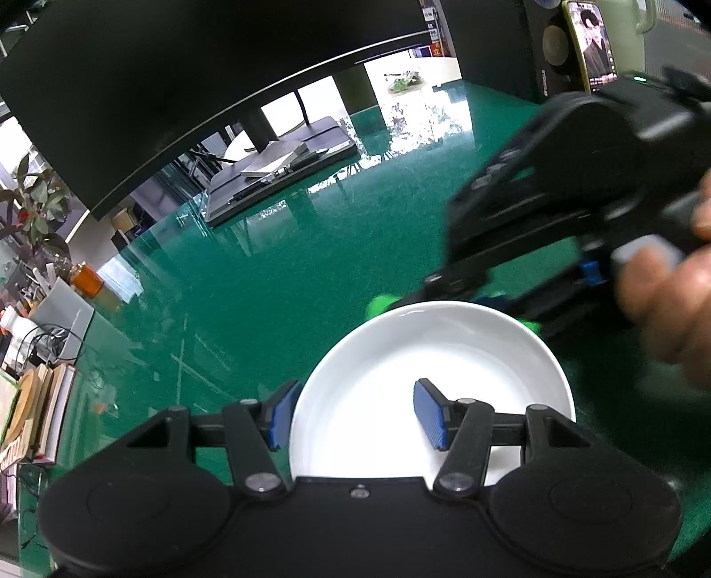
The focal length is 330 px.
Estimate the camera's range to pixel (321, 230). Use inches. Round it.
I'd estimate 12 in.
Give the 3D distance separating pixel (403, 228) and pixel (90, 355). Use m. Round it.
The distance is about 0.45 m.
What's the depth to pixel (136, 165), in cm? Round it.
Around 34 cm.
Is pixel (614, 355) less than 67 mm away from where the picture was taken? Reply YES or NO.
NO
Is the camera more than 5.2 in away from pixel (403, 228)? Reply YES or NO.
YES
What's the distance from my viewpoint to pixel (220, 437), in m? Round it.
It's roughly 0.09 m from the lens.
